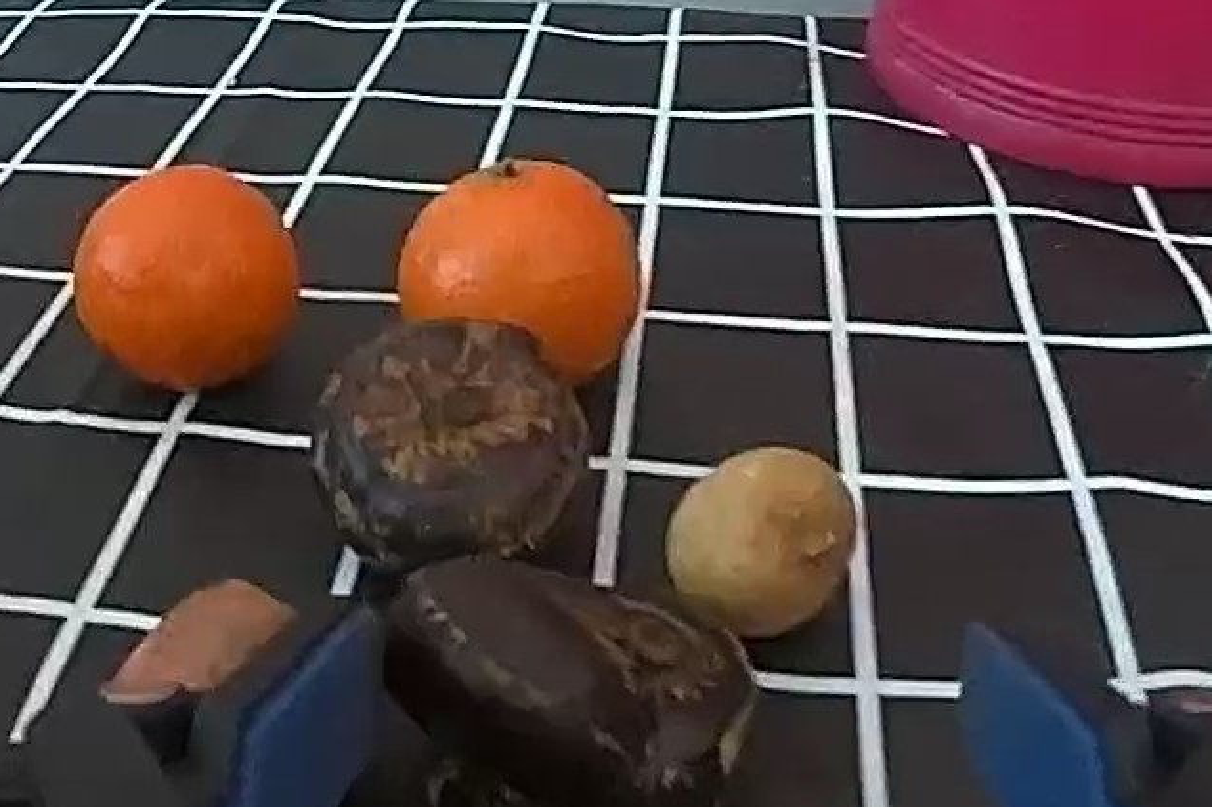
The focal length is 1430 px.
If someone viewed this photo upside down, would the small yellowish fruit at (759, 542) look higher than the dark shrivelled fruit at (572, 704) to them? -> no
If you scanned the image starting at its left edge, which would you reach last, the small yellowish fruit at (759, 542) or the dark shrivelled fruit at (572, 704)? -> the small yellowish fruit
